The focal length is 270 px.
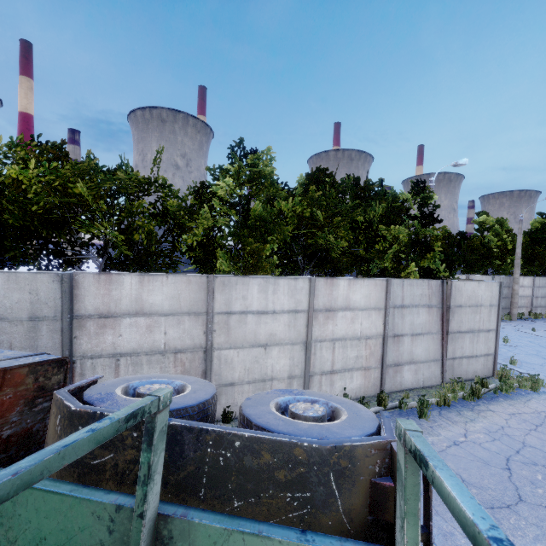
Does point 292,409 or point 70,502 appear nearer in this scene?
point 70,502

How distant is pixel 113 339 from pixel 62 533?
4870 mm

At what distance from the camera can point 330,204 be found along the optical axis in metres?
12.3

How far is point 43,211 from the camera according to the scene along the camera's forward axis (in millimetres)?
6566

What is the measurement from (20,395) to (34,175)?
6186mm

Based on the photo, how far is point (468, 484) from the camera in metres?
5.29

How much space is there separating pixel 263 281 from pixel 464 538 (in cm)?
580

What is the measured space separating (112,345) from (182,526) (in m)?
5.37

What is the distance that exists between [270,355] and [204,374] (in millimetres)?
1762

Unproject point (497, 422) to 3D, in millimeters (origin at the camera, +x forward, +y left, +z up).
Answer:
(7484, -6163, -4105)

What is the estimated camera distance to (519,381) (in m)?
9.84

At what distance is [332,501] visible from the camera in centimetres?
175

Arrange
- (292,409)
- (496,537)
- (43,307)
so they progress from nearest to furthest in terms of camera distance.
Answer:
(496,537)
(292,409)
(43,307)

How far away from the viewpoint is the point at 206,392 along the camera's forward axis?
9.30ft

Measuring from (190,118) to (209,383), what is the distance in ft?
291

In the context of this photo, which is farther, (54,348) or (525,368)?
(525,368)

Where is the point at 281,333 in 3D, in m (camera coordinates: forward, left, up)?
(7.38, -0.22, -1.63)

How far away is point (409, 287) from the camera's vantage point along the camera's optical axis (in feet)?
30.4

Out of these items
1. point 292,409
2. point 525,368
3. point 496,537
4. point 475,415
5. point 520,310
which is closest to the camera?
point 496,537

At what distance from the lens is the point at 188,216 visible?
9.03 m

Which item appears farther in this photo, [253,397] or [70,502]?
[253,397]

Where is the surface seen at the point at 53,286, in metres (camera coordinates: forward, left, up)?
(5.47, 4.40, -0.27)

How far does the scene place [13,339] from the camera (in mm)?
5332
